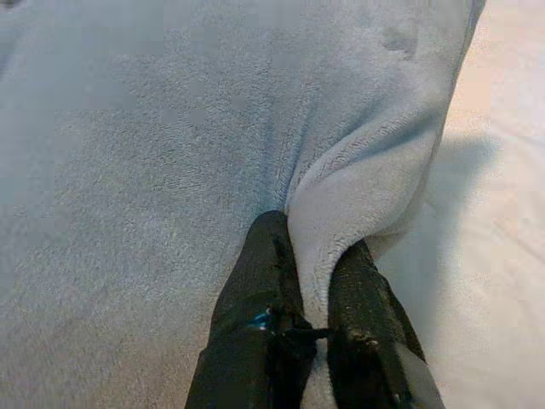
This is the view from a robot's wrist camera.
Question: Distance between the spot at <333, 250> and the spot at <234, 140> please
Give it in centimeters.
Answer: 5.2

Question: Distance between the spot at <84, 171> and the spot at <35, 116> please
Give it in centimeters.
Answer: 2.9

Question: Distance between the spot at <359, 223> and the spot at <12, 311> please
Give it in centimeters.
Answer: 8.4

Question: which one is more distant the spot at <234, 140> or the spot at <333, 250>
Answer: spot at <234, 140>

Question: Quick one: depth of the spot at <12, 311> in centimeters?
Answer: 8.2

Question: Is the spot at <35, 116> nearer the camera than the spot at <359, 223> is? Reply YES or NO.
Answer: NO

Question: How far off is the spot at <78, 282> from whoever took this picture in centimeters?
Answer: 8.5

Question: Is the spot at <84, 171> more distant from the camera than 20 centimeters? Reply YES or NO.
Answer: NO

